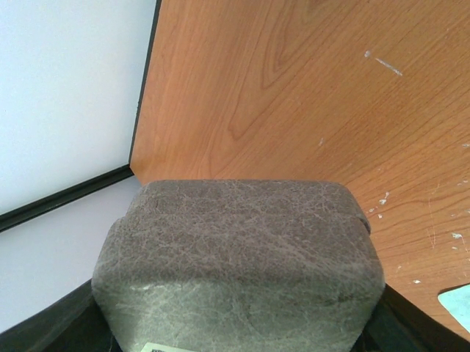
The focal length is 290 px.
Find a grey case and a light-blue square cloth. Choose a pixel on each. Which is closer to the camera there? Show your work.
Grey case: pixel (211, 265), depth ~ 6.0 cm
Light-blue square cloth: pixel (456, 300), depth ~ 24.7 cm
Compare the depths: 6.0 < 24.7
Closer: grey case
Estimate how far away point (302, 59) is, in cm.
26.6
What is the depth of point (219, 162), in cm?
43.8
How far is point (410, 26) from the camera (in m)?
0.20
